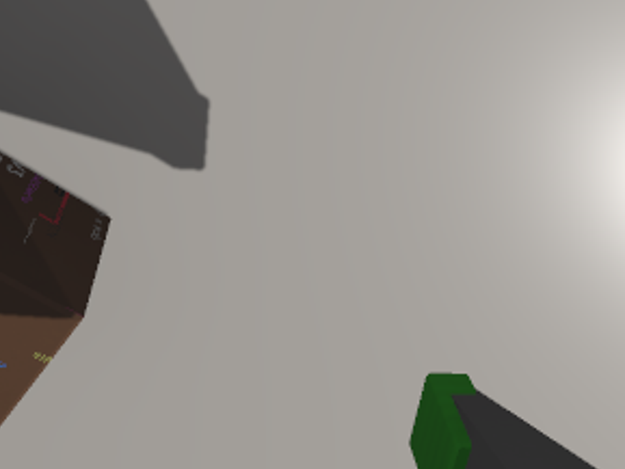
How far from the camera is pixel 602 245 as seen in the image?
15.9 centimetres

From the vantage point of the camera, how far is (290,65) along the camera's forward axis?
0.434ft

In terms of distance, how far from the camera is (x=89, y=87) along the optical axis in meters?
0.130

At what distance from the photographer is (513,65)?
13.7 centimetres

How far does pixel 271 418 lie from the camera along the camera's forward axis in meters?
0.176

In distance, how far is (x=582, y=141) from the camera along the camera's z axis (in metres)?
0.146

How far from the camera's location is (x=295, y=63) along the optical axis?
13.2cm

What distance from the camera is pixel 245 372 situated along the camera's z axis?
0.168 m
